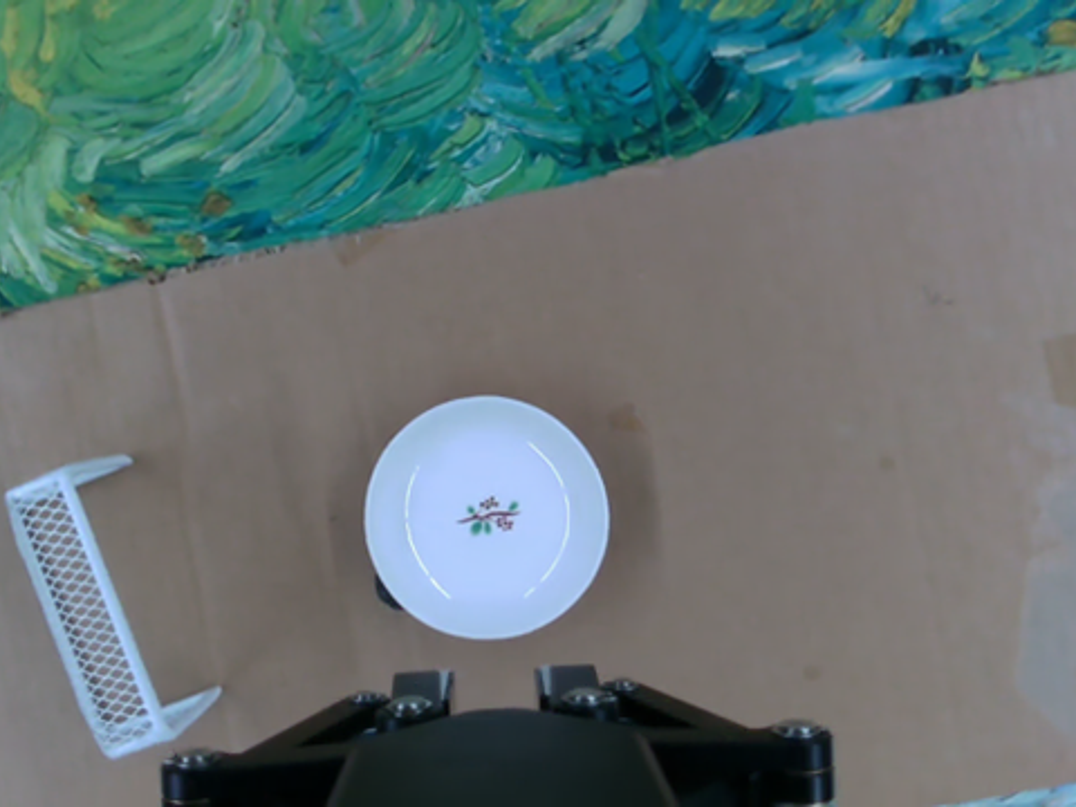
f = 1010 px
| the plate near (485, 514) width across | 103 millimetres |
